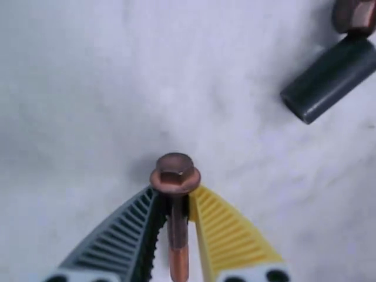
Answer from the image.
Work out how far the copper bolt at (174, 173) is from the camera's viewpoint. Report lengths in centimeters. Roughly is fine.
11

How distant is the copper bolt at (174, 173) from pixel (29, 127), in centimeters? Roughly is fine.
8

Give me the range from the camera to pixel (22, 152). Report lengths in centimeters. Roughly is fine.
13

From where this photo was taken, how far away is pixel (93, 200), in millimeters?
139

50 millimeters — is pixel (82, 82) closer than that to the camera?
No.

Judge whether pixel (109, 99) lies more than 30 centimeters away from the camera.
No.

